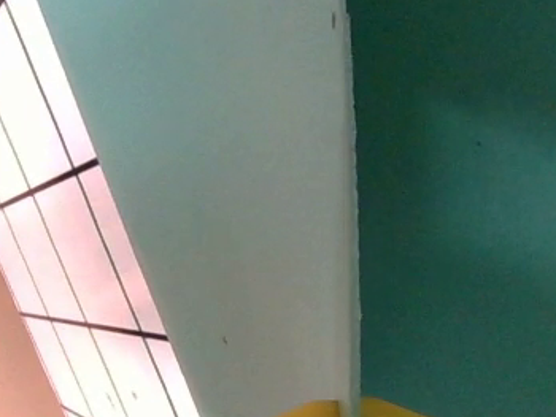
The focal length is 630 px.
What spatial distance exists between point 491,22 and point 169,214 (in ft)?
0.47

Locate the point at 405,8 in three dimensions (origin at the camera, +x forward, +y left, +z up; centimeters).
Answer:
(13.9, -2.9, 4.5)

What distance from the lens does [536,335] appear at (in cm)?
14.3

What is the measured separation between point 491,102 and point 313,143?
4.5cm

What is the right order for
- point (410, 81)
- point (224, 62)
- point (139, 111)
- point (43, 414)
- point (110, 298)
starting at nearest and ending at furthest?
point (410, 81) < point (224, 62) < point (139, 111) < point (110, 298) < point (43, 414)

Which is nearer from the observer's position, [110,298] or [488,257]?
[488,257]

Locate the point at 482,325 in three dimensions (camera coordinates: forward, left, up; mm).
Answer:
(154, -51, -29)

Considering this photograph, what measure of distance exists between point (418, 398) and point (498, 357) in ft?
0.11

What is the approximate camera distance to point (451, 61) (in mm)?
135

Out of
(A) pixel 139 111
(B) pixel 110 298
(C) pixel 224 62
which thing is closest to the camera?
(C) pixel 224 62

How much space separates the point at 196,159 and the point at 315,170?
58 millimetres

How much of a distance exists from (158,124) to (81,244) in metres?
0.20

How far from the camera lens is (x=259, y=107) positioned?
0.17 metres

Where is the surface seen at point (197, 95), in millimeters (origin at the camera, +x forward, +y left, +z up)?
(191, 24, 34)

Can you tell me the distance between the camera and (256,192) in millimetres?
184

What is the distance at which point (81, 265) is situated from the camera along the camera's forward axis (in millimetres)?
412

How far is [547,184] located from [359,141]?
0.05m

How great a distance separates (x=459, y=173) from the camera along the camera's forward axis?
0.14m

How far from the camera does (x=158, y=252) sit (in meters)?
0.25

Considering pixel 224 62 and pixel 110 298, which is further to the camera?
pixel 110 298

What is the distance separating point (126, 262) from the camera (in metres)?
0.35

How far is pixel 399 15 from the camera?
141mm

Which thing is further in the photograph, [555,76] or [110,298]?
[110,298]
